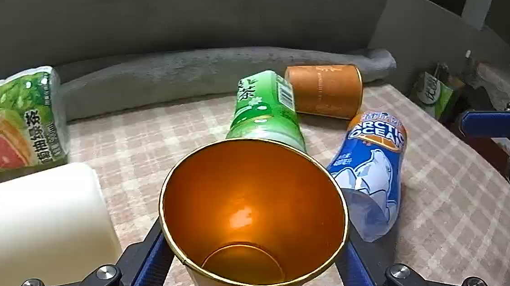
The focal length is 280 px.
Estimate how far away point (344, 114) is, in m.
0.32
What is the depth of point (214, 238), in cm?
14.9
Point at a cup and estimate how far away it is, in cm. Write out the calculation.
Position in the image: (330, 91)
Edges: (323, 65), (323, 115)
Size in the image = 115 - 65 = 50 px
Physical size ~ 5.9 cm
Depth = focal length * physical size / size in the image = 280 * 5.9 / 50 = 33.0 cm
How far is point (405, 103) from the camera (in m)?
0.43
